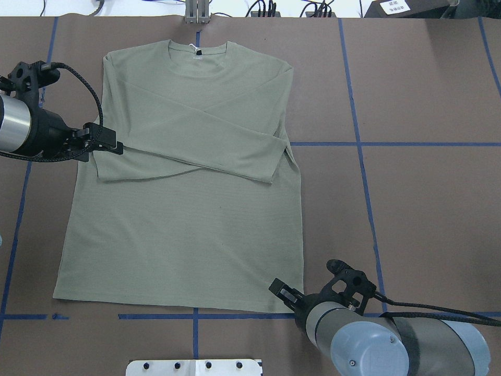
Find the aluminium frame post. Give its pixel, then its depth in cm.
(197, 11), 98.9 cm
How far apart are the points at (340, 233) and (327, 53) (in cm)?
50.3
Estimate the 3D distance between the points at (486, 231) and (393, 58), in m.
0.50
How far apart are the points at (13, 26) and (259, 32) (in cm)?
69.2
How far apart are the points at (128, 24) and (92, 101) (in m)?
0.26
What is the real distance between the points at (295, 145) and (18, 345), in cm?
74.8
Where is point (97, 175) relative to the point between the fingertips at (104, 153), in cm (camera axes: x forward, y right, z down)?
19.7, -7.0, 3.4
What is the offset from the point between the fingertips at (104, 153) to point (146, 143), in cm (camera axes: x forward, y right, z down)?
22.6, 4.0, -4.4
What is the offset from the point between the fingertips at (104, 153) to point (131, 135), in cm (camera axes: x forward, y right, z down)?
23.0, 0.3, -6.5
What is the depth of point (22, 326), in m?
0.75
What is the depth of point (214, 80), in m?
0.96
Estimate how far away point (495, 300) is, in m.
0.78
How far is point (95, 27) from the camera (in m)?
1.03
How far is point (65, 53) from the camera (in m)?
0.98
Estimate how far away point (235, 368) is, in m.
0.71
